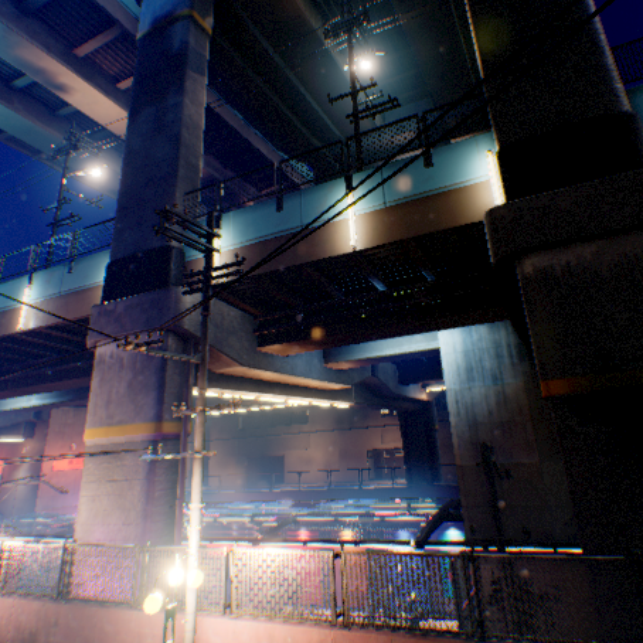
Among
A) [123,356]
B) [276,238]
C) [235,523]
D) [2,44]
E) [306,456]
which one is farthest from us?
[306,456]

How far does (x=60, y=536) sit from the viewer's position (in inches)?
1046

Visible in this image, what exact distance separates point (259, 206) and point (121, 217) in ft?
19.5

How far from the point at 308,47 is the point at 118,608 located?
2453 centimetres

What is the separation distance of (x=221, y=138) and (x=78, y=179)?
500 inches

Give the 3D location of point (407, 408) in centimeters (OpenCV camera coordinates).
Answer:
(716, 689, 3774)

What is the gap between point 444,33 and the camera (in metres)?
22.2

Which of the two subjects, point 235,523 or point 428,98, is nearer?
point 428,98

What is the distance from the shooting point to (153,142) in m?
17.5

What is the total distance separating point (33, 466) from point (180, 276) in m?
36.9

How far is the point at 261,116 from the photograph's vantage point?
27.0 m

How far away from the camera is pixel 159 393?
14.5 meters

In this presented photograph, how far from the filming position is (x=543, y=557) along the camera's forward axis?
7.47 meters

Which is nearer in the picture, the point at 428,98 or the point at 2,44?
the point at 2,44

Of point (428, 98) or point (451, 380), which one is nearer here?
point (451, 380)

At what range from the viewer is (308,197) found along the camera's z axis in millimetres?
14151

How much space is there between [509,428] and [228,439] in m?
51.9

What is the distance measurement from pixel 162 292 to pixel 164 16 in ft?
43.2

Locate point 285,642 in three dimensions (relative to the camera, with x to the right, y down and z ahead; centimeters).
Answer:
(-62, 592, 934)

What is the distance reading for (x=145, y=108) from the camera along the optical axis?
18255mm

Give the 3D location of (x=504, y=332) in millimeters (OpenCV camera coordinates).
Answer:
(7847, 373, 18914)

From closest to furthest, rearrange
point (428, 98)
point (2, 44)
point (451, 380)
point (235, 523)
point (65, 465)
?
point (451, 380) → point (2, 44) → point (428, 98) → point (235, 523) → point (65, 465)

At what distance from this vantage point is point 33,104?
27117 millimetres
